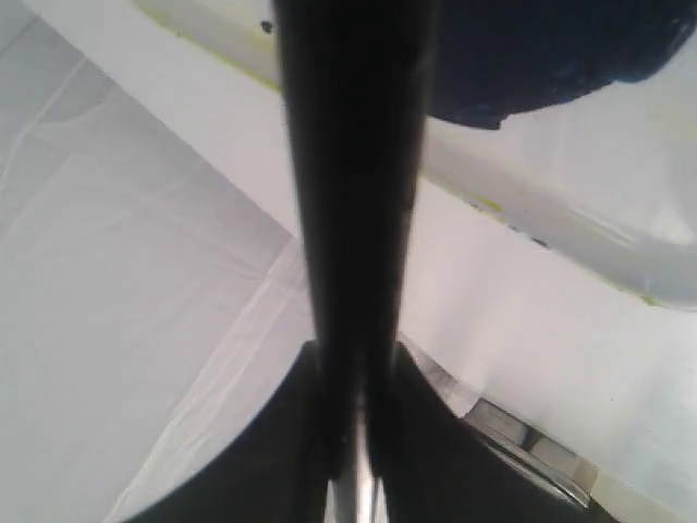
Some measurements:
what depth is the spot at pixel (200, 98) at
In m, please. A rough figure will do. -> 0.35 m
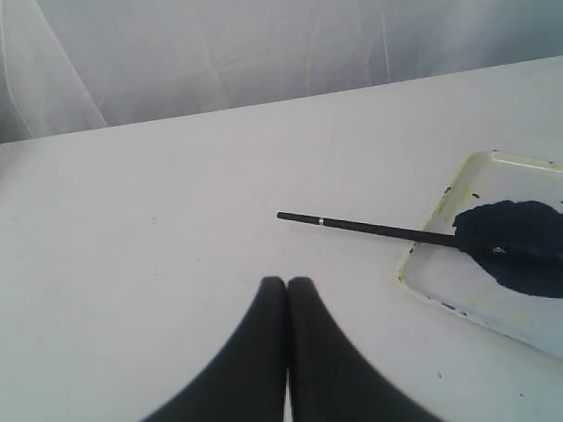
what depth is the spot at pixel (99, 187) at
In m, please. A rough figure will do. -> 0.73 m
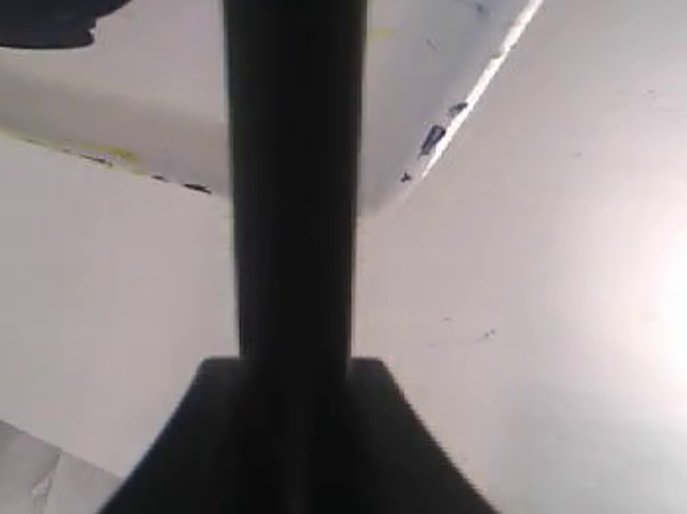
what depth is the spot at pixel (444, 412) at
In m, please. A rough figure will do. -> 0.43 m
